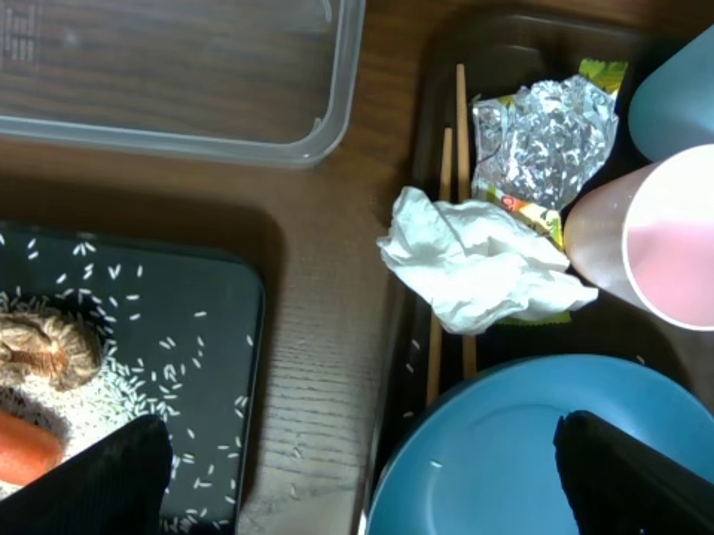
**Question:** If you kept only the pixel columns with index above width / 2, would the pink cup still be visible?
**Answer:** yes

**Question:** Is the pink cup closer to the image's right edge than to its left edge?
**Answer:** yes

